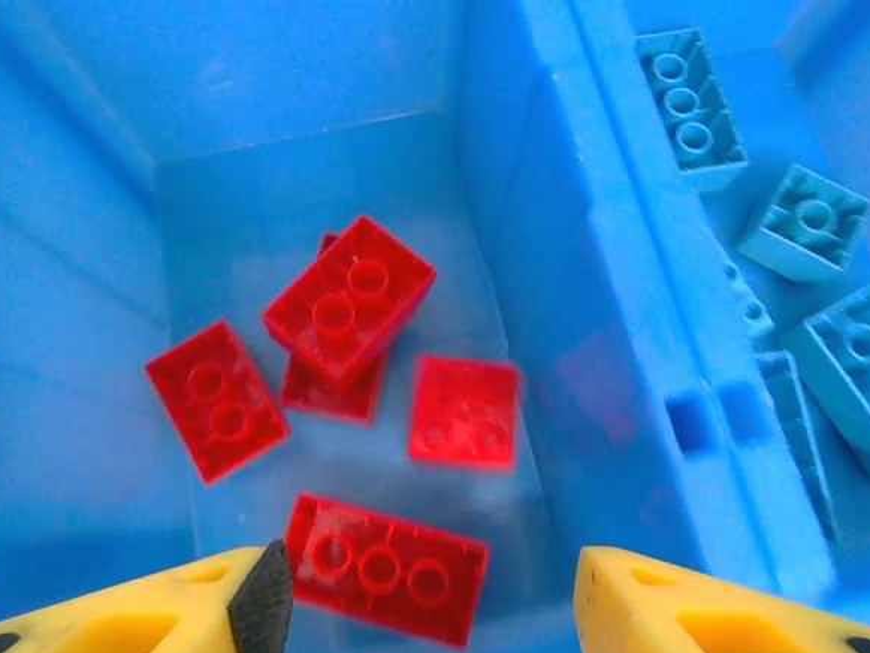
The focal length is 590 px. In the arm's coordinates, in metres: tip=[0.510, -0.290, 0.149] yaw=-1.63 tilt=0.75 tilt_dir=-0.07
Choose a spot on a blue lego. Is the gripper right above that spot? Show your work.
Blue lego: pixel (803, 235)
Where the gripper would land: (425, 563)
Error right in the picture ≈ 0.138 m
Error up in the picture ≈ 0.112 m
Picture right, in the arm's axes = (cos(yaw), sin(yaw)) = (cos(-1.63), sin(-1.63)) = (-0.059, -0.998)
Picture up, in the arm's axes = (-sin(yaw), cos(yaw)) = (0.998, -0.059)
Move = error right * picture right + error up * picture up = 0.138 * (-0.059, -0.998) + 0.112 * (0.998, -0.059) = (0.104, -0.144) m
Target = tip + move = (0.510, -0.290) + (0.104, -0.144) = (0.614, -0.434) m
Distance to move = sqrt(0.104^2 + (-0.144)^2) = 0.178 m
Lined up (within 0.02 m)? 0.178 >= 0.02, so no
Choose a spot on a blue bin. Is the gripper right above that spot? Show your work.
Blue bin: pixel (148, 160)
Where the gripper would land: (425, 563)
Error right in the picture ≈ -0.110 m
Error up in the picture ≈ 0.151 m
Picture right, in the arm's axes = (cos(yaw), sin(yaw)) = (cos(-1.63), sin(-1.63)) = (-0.059, -0.998)
Picture up, in the arm's axes = (-sin(yaw), cos(yaw)) = (0.998, -0.059)
Move = error right * picture right + error up * picture up = -0.110 * (-0.059, -0.998) + 0.151 * (0.998, -0.059) = (0.157, 0.101) m
Target = tip + move = (0.510, -0.290) + (0.157, 0.101) = (0.667, -0.189) m
Distance to move = sqrt(0.157^2 + 0.101^2) = 0.187 m
Lined up (within 0.02 m)? 0.187 >= 0.02, so no
